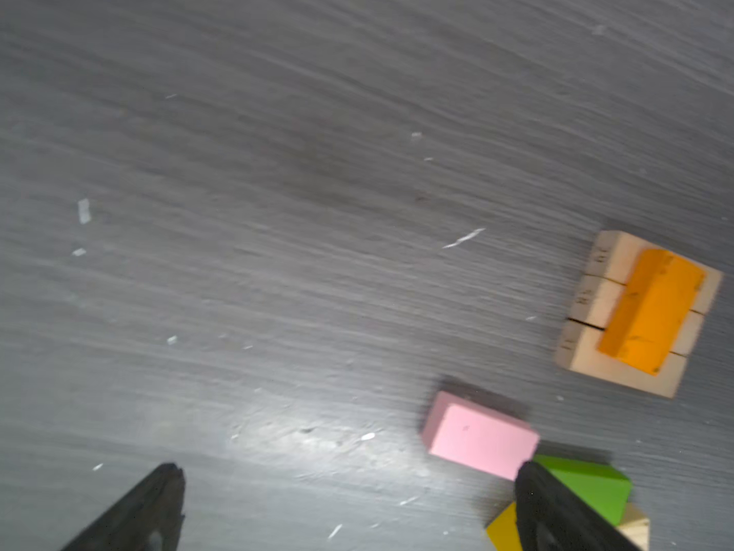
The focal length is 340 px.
<question>Which way, left or right in the camera view, would the green block near [597, 482] need to slide to close the horizontal gap with the plain cube near [471, 435]?</question>
<answer>left</answer>
<question>From the camera's view, to sweep the green block near [597, 482] away from the gripper, do you sweep to the left?</question>
<answer>no</answer>
<question>To reach the orange block near [666, 279] starting at the plain cube near [471, 435], which would be the wrong way to move in the image, left or right?</question>
<answer>left</answer>
<question>Going from the top of the image toward the bottom, which do you get to later: the plain cube near [471, 435] or the orange block near [666, 279]?</question>
<answer>the plain cube</answer>
